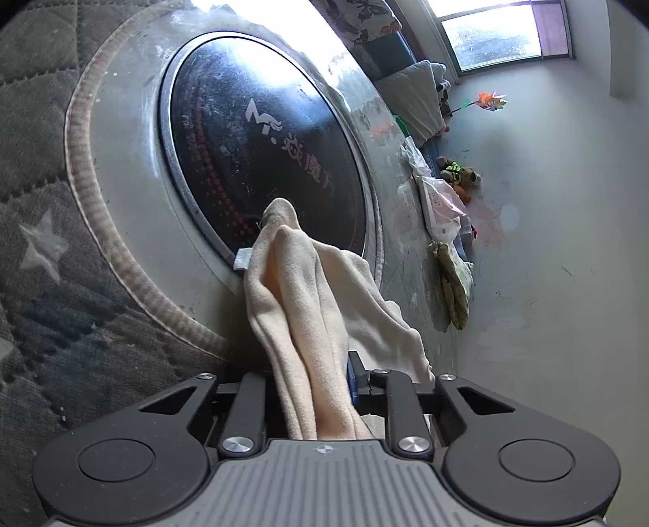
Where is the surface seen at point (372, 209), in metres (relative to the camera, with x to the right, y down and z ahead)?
(0.052, -0.085, 0.330)

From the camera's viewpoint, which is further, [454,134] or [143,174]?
[454,134]

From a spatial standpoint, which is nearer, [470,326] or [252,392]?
[252,392]

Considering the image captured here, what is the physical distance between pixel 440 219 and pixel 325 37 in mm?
370

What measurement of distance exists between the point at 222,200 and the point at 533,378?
1.817 m

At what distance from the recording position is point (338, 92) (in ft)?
1.015

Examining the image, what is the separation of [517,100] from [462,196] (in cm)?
119.3

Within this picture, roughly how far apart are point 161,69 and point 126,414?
0.164m

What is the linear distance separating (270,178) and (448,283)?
49.1 cm

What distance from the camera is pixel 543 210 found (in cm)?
155.9

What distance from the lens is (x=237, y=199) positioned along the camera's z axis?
0.159 meters

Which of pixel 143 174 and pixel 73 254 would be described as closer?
pixel 73 254

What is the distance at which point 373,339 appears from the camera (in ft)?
0.693

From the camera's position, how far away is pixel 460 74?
7.126ft

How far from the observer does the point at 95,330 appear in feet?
0.271

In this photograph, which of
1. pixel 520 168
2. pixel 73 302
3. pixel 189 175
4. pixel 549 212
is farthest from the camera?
pixel 520 168

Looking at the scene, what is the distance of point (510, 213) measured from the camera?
1.700 meters

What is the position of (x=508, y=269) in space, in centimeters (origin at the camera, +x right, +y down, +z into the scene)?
(112.6, -9.5, 162.5)

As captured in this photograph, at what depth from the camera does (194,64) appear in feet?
0.443

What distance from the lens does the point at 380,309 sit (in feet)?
0.709

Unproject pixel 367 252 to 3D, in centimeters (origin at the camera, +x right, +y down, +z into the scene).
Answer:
(4.0, -3.2, 29.7)

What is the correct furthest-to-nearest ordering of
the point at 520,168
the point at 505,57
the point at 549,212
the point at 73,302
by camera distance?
the point at 505,57
the point at 520,168
the point at 549,212
the point at 73,302

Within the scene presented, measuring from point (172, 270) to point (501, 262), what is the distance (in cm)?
193.3
